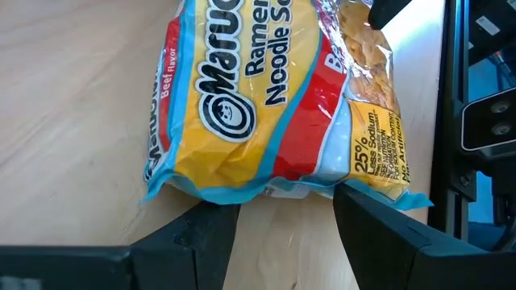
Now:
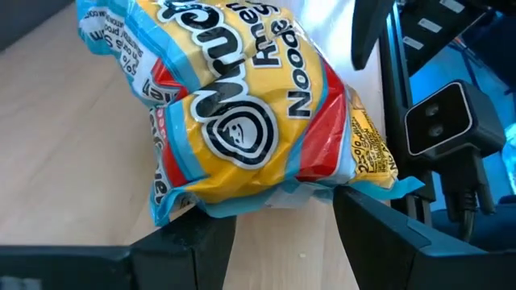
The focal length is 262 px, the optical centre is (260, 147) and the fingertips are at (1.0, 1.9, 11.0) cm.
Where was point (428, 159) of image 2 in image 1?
[482, 157]
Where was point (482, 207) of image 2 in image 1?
out of view
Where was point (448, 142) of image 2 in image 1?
[510, 143]
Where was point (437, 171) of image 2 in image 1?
[485, 172]
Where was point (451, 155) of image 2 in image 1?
[509, 157]
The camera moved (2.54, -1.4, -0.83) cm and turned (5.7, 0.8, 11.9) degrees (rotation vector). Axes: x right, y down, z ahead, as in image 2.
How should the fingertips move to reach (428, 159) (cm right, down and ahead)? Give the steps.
Match in image 1: (482, 157)
Lens distortion: small
Without the rotation = (482, 157) rotated by (-5.7, -0.8, -11.9) degrees = (476, 138)
Shift in x = 476 − 428 = 48 px
Pixels from centre = 476 − 260 = 216 px
Depth = (focal length × move right − pixels from centre × move ahead) / shift = (262 × 2.54 − 216 × (-0.83)) / 48 = (665.48 − (-179.28)) / 48 = 844.76 / 48 = 17.6 cm
Right of the camera = (x − centre x) × depth / focal length = (428 − 260) × 17.6 / 262 = 11.3 cm
Down from the camera = (y − centre y) × depth / focal length = (159 − 147) × 17.6 / 262 = 0.8 cm
From the fingertips = (right, down, depth) − fingertips = (11.3, 0.8, 17.6) − (1.0, 1.9, 11.0) = (10.3, -1.1, 6.6) cm
Between the fingers? no
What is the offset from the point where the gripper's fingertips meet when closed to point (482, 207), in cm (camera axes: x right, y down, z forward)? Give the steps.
Match in image 1: out of view, so can't triangulate
Estimated depth ≈ 14.0 cm
Right of the camera ≈ 12.1 cm
Down from the camera ≈ 3.2 cm
From the fingertips = (right, down, depth) − fingertips = (12.1, 3.2, 14.0) − (1.0, 1.9, 11.0) = (11.1, 1.3, 3.0) cm
Between the fingers? no
